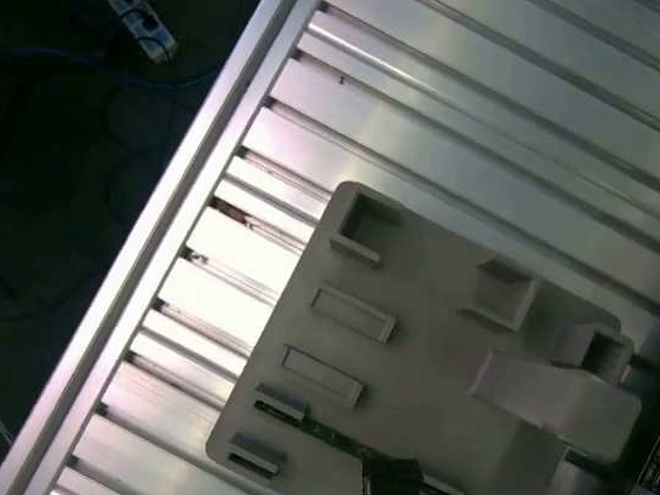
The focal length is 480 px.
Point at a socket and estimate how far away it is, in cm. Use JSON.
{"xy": [158, 30], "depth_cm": 115.1}
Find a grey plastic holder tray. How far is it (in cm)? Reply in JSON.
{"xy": [394, 309], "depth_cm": 31.9}
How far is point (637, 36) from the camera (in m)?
0.340
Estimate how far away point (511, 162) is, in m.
0.335
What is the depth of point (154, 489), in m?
0.320
